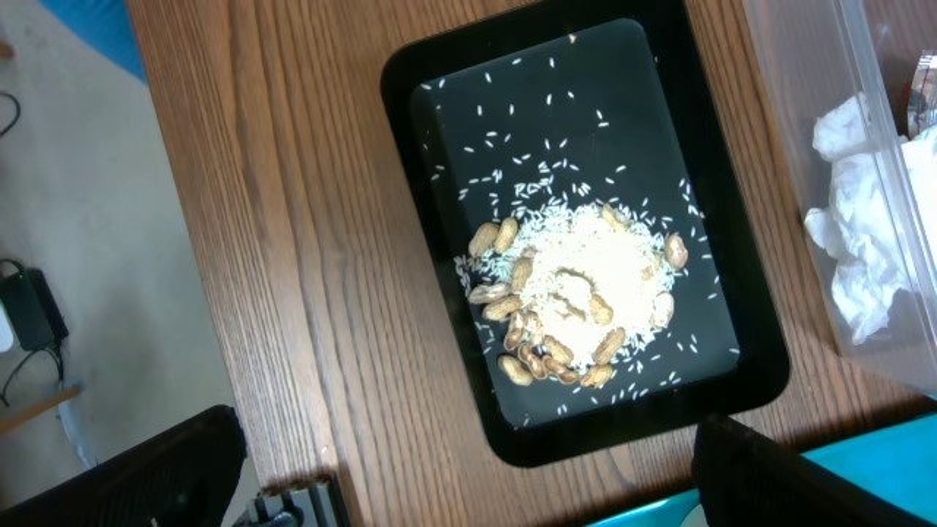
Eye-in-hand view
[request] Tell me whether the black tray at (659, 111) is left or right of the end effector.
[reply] right
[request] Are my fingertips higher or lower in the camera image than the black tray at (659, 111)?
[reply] lower
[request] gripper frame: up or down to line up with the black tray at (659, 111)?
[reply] up
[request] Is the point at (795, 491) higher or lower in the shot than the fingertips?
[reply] lower
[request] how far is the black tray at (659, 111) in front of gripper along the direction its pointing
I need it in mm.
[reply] 257
